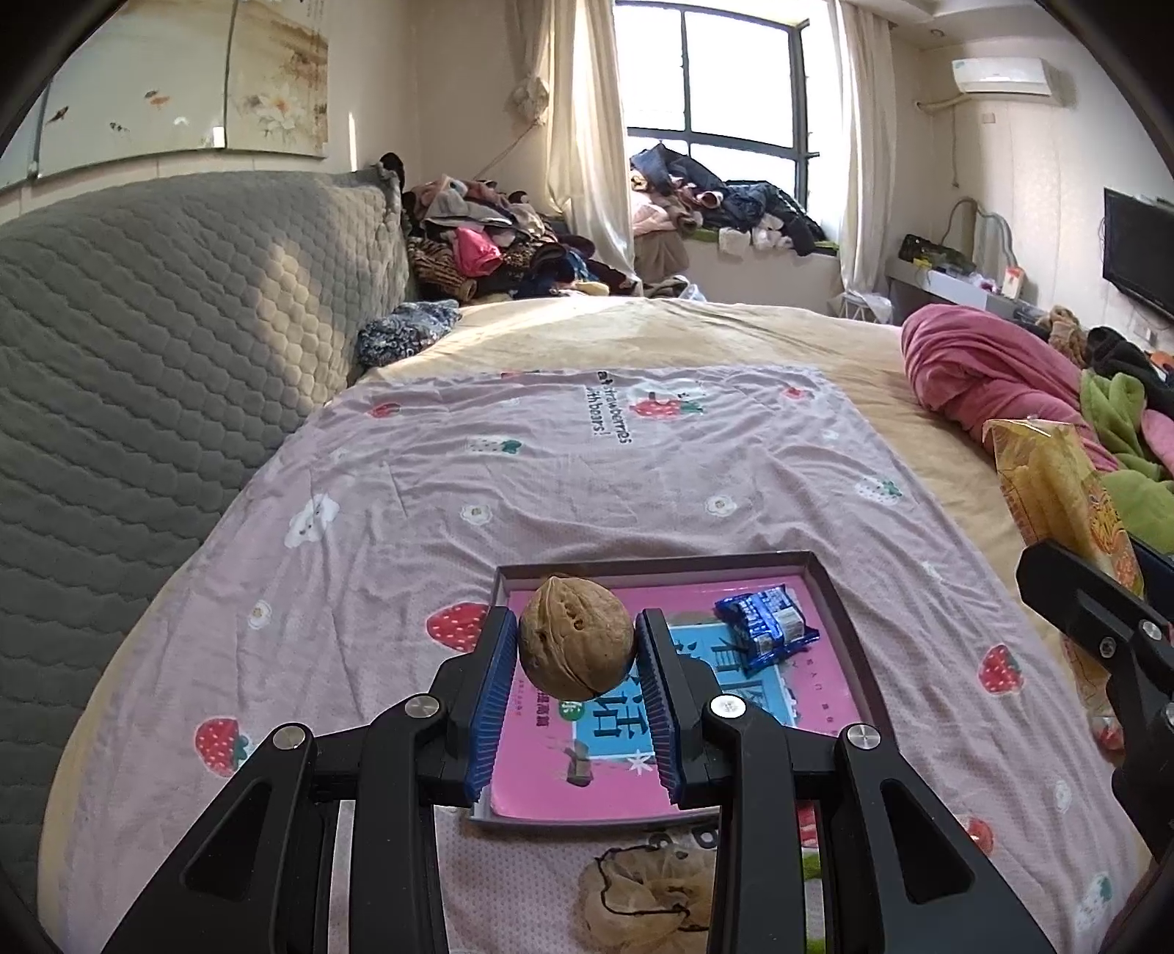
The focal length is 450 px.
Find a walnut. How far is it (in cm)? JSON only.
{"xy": [577, 637], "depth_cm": 11.0}
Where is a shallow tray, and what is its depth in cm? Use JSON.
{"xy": [821, 583], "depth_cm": 38.3}
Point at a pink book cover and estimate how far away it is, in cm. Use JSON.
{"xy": [832, 693], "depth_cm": 30.8}
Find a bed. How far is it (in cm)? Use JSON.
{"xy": [880, 351], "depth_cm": 105.2}
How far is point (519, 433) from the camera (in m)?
0.639
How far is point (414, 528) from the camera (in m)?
0.485
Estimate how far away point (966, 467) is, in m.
0.568
